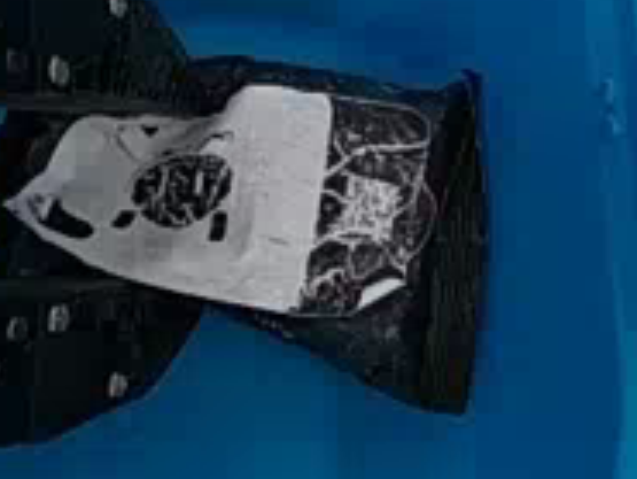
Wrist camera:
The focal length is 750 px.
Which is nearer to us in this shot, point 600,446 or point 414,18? I'd say point 600,446.
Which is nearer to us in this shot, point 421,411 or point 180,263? I'd say point 180,263.
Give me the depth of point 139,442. It's roughly 0.20 m from the lens.
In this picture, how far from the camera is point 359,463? Close to 0.20 m.
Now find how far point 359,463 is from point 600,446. Roughly 0.07 m in a straight line.
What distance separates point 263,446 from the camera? Close to 0.20 m.
